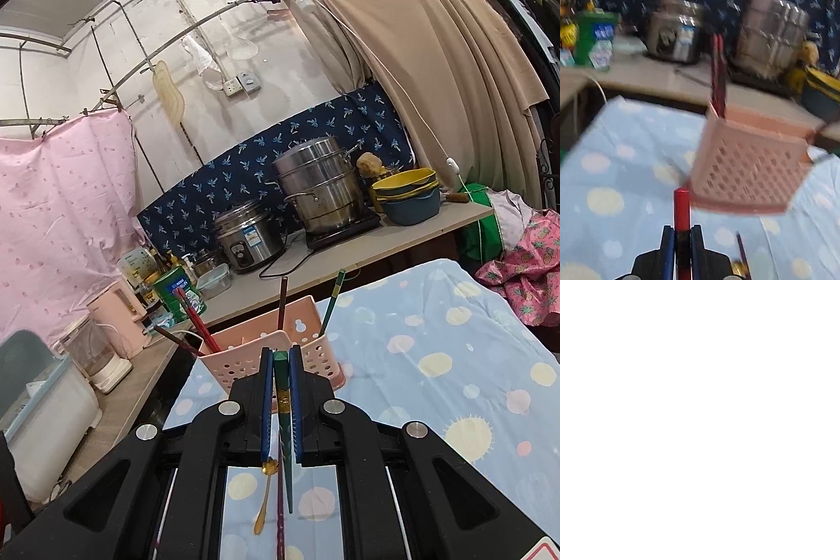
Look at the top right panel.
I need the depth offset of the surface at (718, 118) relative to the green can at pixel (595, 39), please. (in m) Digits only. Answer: -0.357
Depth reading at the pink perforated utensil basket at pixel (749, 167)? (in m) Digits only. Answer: 0.340
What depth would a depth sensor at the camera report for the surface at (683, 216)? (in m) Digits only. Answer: 0.105
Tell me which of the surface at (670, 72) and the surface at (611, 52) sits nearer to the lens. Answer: surface at (611, 52)
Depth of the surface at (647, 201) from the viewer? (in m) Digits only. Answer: 0.351
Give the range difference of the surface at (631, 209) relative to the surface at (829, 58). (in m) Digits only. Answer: -0.799
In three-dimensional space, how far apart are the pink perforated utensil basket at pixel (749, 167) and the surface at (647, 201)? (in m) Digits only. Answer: 0.152
